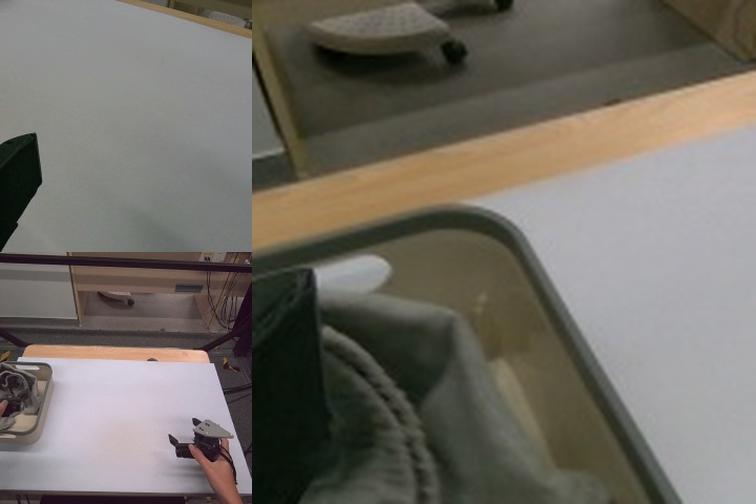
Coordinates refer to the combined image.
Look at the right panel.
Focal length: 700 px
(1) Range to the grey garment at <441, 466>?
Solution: 249 mm.
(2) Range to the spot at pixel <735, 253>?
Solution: 403 mm.
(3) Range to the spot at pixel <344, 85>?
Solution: 1852 mm.
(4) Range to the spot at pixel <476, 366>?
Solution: 242 mm.
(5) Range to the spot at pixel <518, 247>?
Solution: 291 mm.
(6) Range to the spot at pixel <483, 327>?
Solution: 341 mm.
